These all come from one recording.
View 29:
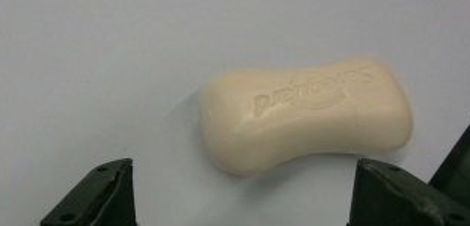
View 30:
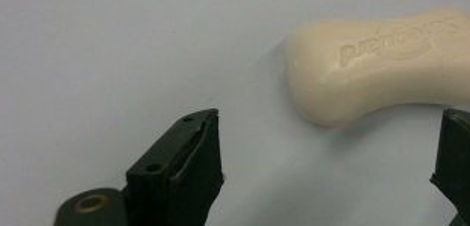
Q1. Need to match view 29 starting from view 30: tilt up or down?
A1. Up.

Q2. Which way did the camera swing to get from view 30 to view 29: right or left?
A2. Right.

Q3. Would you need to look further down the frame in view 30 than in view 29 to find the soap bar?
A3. No.

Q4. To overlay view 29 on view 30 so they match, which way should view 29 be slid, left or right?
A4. Right.

